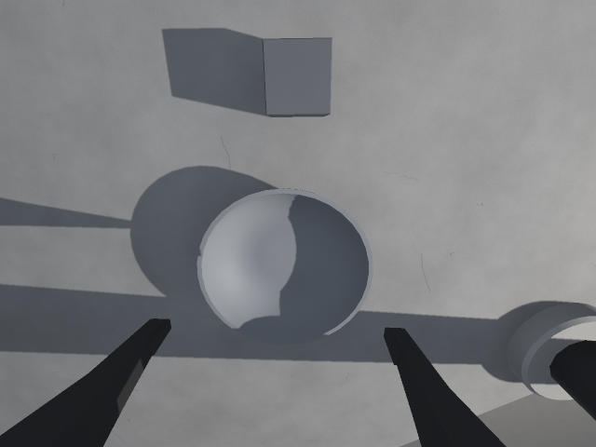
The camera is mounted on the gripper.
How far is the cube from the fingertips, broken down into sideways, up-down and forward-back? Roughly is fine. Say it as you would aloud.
eight millimetres to the right / one hundred eleven millimetres up / fifty-seven millimetres forward
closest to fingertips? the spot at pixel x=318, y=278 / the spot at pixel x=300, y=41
the spot at pixel x=318, y=278
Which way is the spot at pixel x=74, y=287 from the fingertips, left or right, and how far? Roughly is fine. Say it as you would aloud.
one hundred seventy-four millimetres to the left
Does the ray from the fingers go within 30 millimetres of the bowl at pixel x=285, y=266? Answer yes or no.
yes
